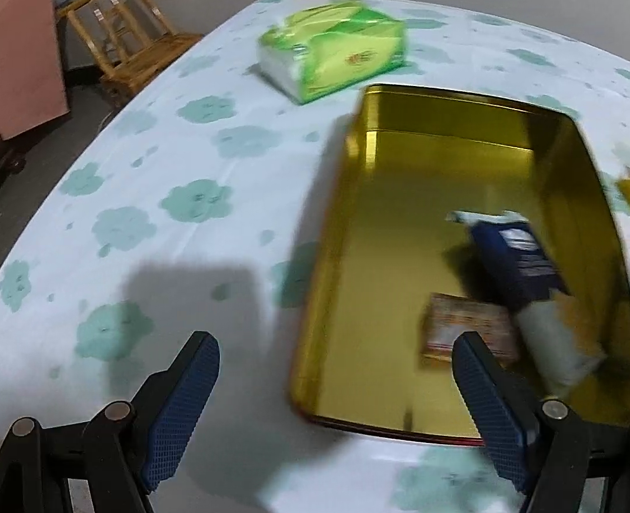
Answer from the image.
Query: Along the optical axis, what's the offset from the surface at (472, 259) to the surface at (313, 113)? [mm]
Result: 96 mm more distance.
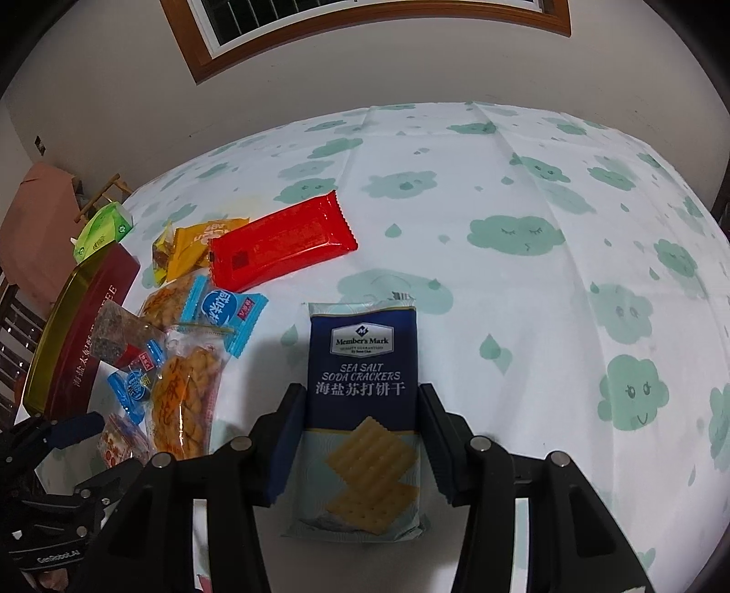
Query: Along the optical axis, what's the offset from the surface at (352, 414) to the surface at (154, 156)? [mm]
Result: 973 mm more distance.
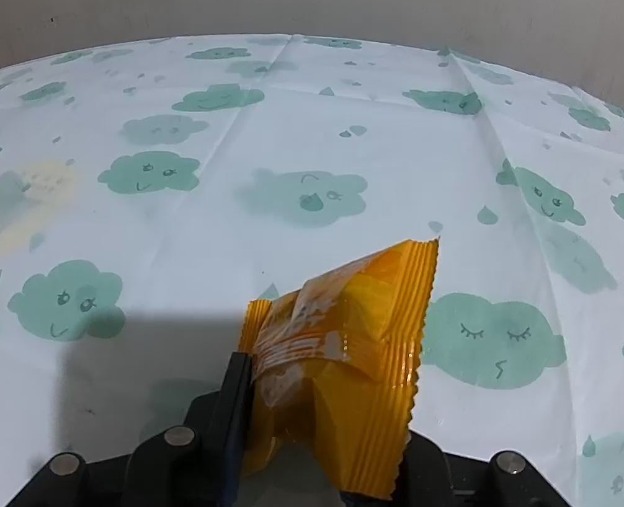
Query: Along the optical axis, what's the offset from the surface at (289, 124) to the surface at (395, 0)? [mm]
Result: 595 mm more distance.
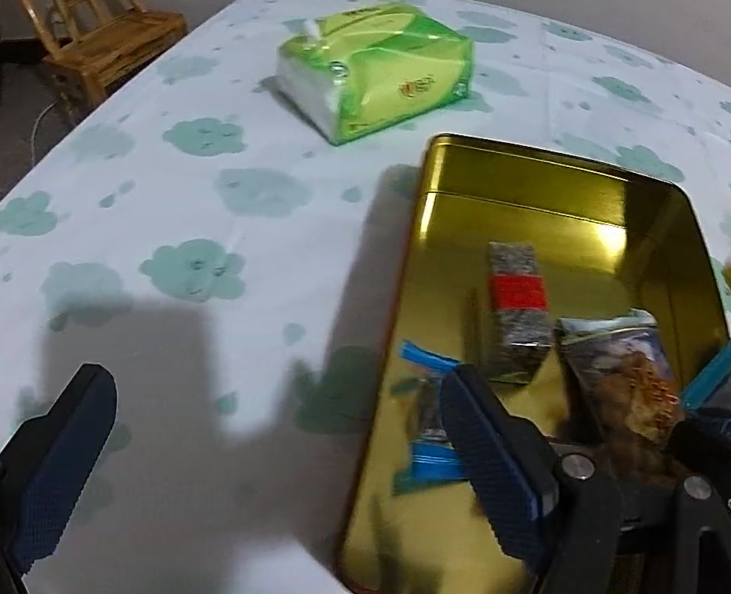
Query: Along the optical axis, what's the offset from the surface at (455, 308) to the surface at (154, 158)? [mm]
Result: 62 mm more distance.
